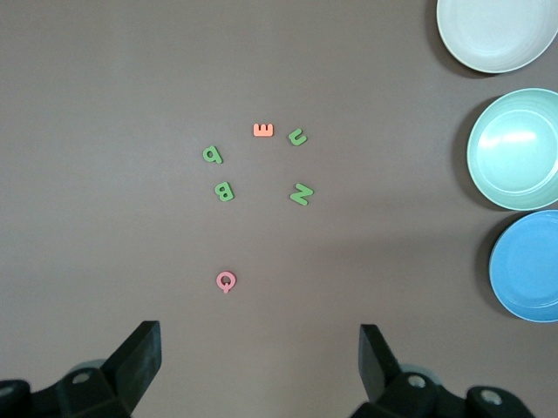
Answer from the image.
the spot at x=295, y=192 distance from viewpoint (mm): 584
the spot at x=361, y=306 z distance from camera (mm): 605
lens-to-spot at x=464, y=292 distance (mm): 599
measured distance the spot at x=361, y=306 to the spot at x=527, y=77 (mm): 479
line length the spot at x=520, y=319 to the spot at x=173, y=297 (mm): 626
